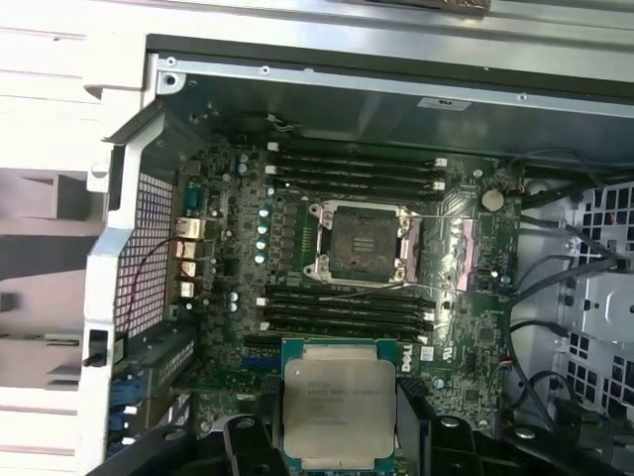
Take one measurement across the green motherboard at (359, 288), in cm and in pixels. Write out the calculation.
Actual size ≈ 28.7 cm
Endpoints: (195, 283), (508, 294)
Size in pixels = sqrt((508 - 195)^2 + (294 - 283)^2) = 313 px
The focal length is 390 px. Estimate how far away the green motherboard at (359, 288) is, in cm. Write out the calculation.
Depth = focal length * actual size / size in pixels = 390 * 28.7 / 313 = 35.8 cm
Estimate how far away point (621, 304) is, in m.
0.280
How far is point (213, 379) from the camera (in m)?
0.310
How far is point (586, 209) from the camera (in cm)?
36.4
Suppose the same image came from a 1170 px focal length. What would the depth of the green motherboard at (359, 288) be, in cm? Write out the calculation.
Depth = focal length * actual size / size in pixels = 1170 * 28.7 / 313 = 107.3 cm
